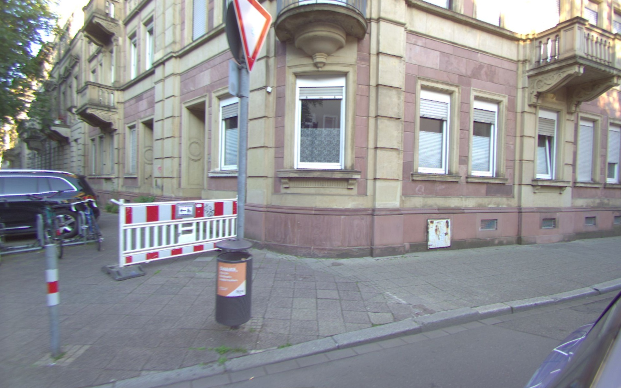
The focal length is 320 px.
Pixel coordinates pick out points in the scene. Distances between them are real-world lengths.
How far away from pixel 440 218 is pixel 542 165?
4.28 meters

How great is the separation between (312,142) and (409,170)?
217 cm

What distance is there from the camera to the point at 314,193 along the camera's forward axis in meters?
6.31

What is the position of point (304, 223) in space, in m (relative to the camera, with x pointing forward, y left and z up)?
(6.28, 0.03, -0.62)

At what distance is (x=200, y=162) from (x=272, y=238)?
15.2ft

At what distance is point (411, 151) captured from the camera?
272 inches

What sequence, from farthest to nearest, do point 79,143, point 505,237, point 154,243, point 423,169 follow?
point 79,143 > point 505,237 > point 423,169 > point 154,243

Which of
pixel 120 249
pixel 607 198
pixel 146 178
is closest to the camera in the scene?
pixel 120 249

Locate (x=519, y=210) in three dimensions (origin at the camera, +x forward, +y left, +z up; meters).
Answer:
(8.21, -5.47, -0.51)

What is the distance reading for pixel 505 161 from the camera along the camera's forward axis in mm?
8157

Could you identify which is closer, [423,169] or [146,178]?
[423,169]

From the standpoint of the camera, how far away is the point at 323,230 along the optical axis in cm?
621

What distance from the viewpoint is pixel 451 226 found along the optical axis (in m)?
7.22

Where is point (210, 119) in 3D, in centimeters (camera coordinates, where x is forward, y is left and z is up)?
(857, 257, 181)

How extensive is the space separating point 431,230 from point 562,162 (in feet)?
16.4

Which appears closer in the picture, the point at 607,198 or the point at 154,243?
the point at 154,243

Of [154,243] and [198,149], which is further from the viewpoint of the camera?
[198,149]

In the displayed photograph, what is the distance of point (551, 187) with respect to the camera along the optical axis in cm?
866

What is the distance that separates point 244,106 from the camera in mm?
3260

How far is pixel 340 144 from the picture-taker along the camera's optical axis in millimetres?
6521

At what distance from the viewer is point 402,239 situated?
661 centimetres

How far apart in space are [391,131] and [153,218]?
4.66m

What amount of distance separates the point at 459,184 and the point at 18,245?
9.65 metres
